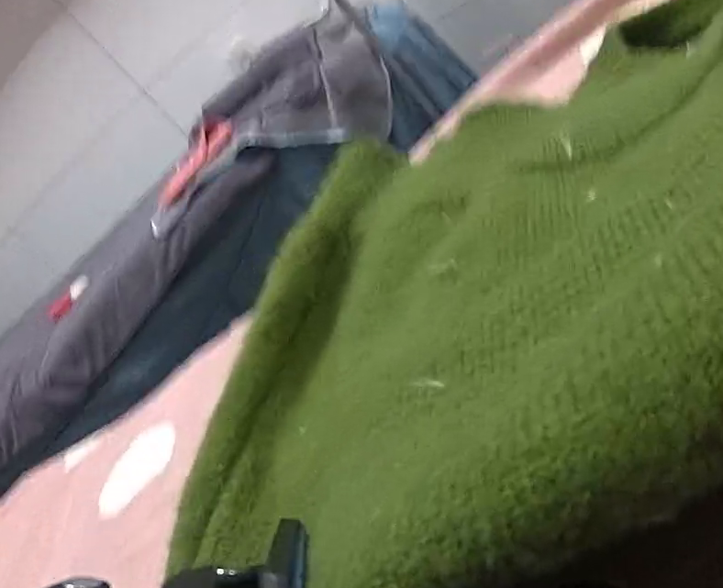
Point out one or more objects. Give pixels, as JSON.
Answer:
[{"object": "green knitted sweater", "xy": [641, 301]}]

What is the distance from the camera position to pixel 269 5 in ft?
4.523

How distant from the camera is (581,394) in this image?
8.4 centimetres

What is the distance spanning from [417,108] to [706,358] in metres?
0.834

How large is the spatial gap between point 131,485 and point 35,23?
143.2 cm

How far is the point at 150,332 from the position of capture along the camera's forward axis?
0.926 metres

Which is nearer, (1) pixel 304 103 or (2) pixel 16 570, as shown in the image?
(2) pixel 16 570

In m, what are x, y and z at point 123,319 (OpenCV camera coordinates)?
(-0.336, 0.031, 0.929)

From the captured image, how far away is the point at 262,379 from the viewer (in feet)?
0.684

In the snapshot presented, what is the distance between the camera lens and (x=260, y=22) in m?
1.396

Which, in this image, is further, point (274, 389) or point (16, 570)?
point (16, 570)

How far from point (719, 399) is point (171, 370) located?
3.076 feet

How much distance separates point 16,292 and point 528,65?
5.723 ft

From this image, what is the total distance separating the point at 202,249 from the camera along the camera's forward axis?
85.9 cm

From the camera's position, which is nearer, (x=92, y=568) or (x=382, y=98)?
(x=92, y=568)

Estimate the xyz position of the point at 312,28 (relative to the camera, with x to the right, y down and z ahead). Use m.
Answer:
(-0.066, -0.383, 0.930)

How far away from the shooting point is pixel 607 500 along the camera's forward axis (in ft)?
0.259

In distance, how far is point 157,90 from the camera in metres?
1.485
